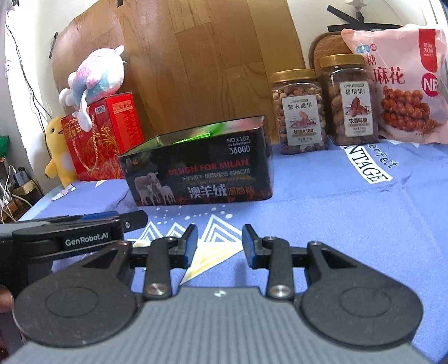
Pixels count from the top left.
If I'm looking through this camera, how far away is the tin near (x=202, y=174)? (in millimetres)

Roughly 250 millimetres.

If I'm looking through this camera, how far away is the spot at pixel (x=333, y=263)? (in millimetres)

Roughly 72 millimetres.

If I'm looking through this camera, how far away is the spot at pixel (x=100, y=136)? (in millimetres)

Roughly 427 millimetres.

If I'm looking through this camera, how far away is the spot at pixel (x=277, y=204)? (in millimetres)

Roughly 225 millimetres.

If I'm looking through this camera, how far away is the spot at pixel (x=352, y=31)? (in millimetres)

Roughly 278 millimetres.

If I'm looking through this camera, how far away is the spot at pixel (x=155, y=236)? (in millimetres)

Roughly 227 millimetres.

